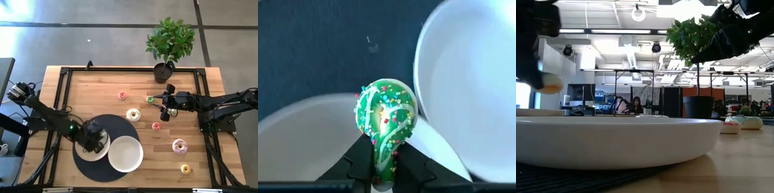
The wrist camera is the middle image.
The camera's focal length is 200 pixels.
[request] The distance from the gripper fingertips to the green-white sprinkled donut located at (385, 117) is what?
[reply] 3.0 cm
